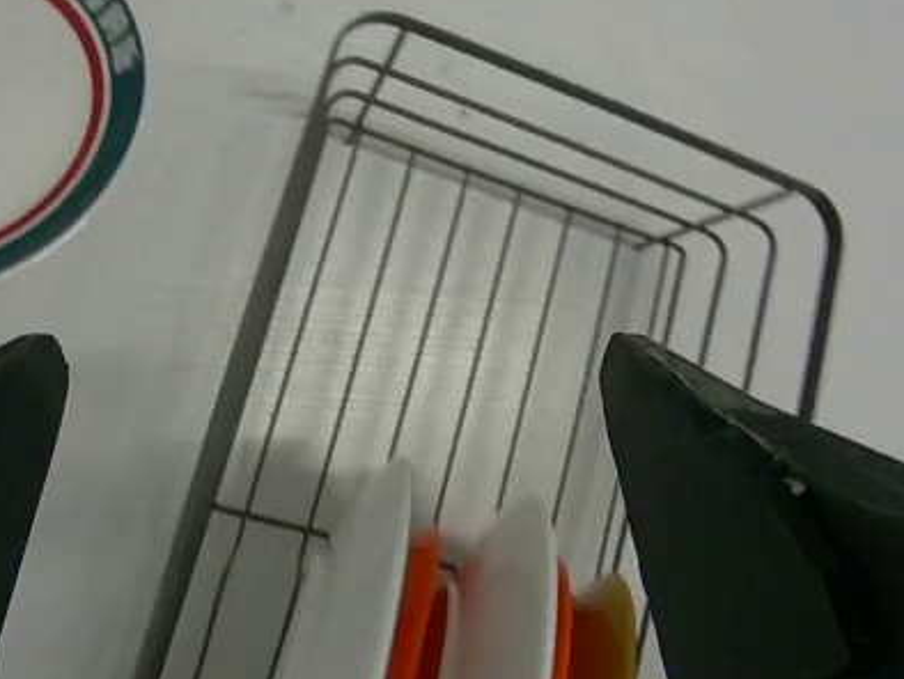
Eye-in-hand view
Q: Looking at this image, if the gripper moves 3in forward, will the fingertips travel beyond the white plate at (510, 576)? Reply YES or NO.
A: YES
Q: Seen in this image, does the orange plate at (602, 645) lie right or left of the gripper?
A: right
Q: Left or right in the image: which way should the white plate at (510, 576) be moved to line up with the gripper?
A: left
